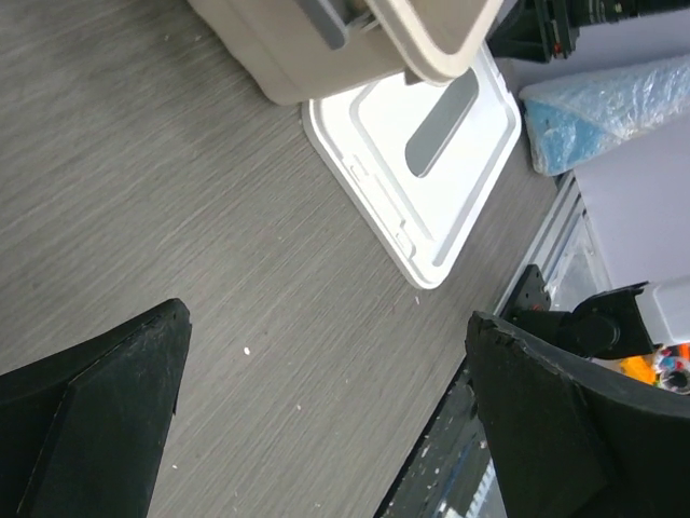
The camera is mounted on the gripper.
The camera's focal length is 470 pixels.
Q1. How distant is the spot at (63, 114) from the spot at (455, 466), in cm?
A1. 44.5 cm

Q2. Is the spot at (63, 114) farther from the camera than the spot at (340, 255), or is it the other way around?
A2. the spot at (340, 255)

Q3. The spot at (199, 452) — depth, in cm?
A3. 28.4 cm

